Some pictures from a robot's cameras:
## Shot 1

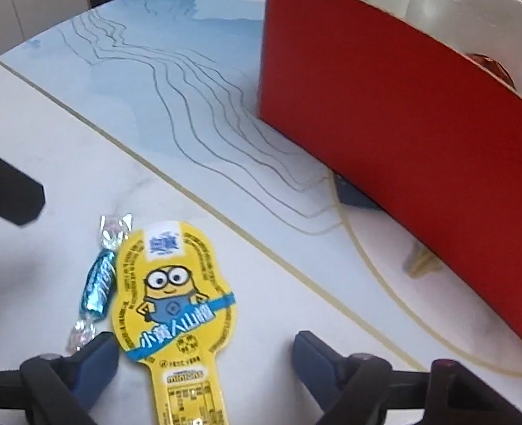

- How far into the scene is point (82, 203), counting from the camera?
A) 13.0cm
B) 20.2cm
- B
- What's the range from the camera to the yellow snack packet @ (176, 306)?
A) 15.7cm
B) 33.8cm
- A
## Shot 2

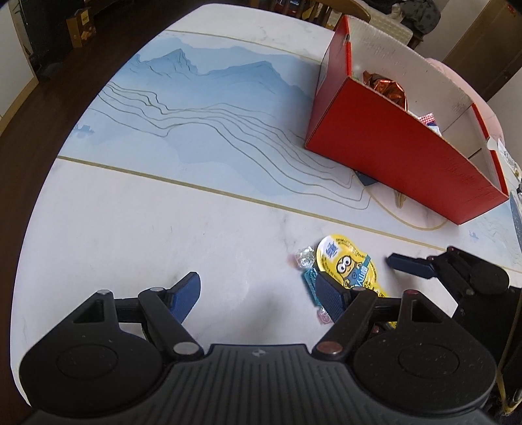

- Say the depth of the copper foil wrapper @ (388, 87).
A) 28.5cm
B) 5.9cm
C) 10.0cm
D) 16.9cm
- A
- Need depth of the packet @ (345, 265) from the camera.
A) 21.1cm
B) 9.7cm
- A
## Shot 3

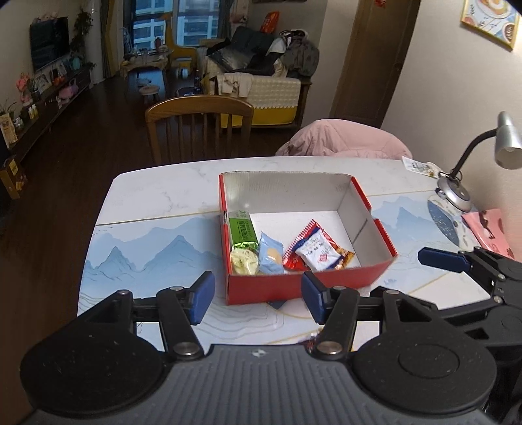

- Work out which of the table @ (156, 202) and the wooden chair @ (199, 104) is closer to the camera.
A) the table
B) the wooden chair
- A
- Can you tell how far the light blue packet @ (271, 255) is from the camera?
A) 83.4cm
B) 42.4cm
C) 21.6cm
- B
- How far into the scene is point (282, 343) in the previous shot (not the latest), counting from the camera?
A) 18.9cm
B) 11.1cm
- A
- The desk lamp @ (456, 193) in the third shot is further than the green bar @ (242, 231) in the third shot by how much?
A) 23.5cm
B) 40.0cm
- A
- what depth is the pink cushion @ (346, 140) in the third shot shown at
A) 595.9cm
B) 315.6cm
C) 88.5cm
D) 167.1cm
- C
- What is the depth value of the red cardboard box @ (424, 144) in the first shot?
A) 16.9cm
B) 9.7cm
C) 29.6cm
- A
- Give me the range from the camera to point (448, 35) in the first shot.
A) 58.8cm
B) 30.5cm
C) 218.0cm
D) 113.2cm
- B
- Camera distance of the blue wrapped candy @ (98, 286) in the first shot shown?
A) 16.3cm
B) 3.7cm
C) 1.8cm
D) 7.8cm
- A
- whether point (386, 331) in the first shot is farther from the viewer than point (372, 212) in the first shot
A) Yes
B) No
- B
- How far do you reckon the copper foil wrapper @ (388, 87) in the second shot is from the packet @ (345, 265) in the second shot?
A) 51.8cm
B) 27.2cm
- B
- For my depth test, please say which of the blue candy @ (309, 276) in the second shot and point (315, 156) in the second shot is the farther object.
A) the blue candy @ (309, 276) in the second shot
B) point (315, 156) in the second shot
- B
